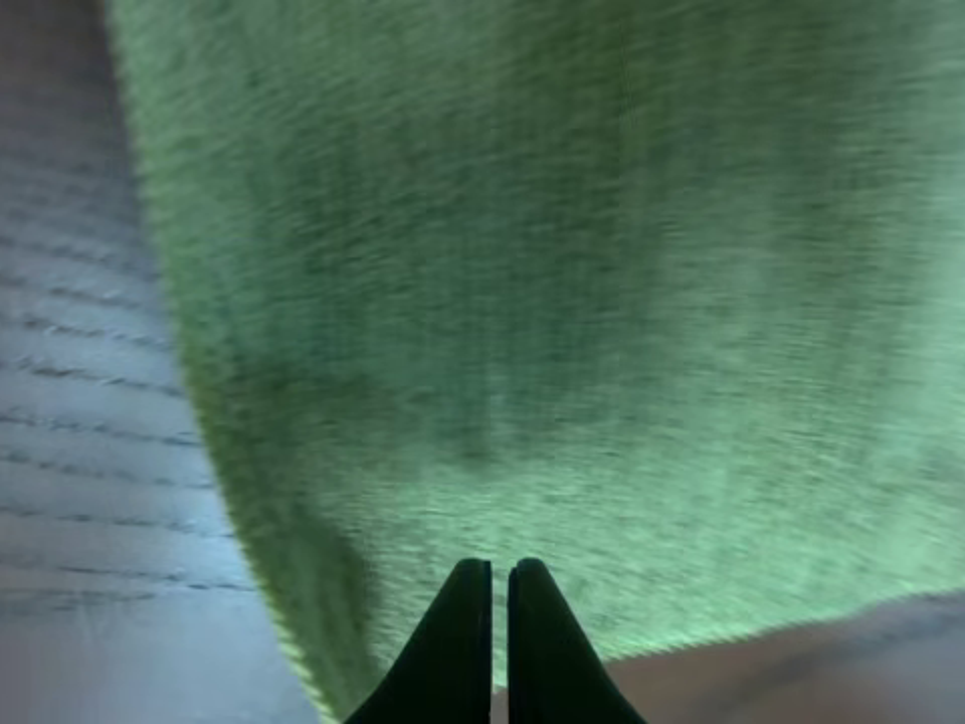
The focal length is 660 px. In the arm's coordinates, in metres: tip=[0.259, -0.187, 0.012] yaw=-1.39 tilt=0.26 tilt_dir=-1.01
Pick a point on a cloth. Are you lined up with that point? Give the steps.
Cloth: at (648, 272)
Going straight down, the gripper lands at: (463, 518)
Error right in the image: about 0.030 m
Error up in the image: about 0.042 m
Image right, in the arm's axes = (cos(yaw), sin(yaw)) = (cos(-1.39), sin(-1.39)) = (0.180, -0.984)
Image up, in the arm's axes = (-sin(yaw), cos(yaw)) = (0.984, 0.180)
Move = error right * image right + error up * image up = 0.030 * (0.180, -0.984) + 0.042 * (0.984, 0.180) = (0.047, -0.022) m
Goal = tip + move = (0.259, -0.187) + (0.047, -0.022) = (0.306, -0.209) m
Distance to move = sqrt(0.047^2 + (-0.022)^2) = 0.052 m
Lined up (within 0.02 m)? 0.052 >= 0.02, so no
